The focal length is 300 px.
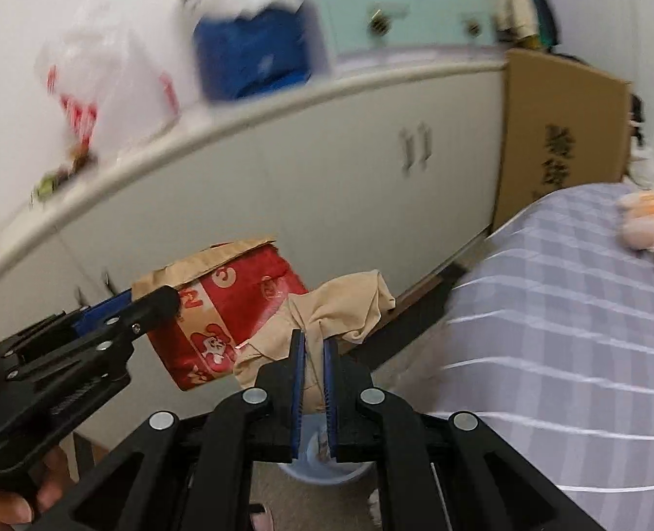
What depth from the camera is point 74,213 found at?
0.345 meters

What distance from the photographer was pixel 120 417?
1.949ft

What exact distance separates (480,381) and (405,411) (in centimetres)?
10.8

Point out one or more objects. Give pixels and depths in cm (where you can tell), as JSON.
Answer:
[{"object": "orange-and-white snack bag", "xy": [643, 218]}, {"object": "pale blue plastic basin", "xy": [312, 459], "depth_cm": 68.1}, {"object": "tall cardboard box", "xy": [560, 133]}, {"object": "round tabletop", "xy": [570, 352]}, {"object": "floor", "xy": [327, 527]}]

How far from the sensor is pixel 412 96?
1.971 ft

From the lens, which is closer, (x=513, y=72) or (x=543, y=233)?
(x=543, y=233)

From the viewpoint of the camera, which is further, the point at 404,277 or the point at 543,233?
the point at 404,277

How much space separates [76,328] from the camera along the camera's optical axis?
0.395 feet

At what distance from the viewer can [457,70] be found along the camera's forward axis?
2.082 ft

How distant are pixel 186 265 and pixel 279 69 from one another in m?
0.594

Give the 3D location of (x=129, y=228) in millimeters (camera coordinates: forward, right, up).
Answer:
(416, -325, 60)

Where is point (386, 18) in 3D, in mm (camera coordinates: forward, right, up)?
(544, 156, 608)

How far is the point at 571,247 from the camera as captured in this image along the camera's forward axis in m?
0.198

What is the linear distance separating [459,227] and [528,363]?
970 millimetres

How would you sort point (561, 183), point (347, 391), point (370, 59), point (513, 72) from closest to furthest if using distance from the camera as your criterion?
point (347, 391) < point (370, 59) < point (513, 72) < point (561, 183)

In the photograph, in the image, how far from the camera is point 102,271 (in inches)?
16.44

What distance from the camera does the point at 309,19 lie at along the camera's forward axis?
51.8cm

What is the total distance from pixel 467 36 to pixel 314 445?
1.342 metres
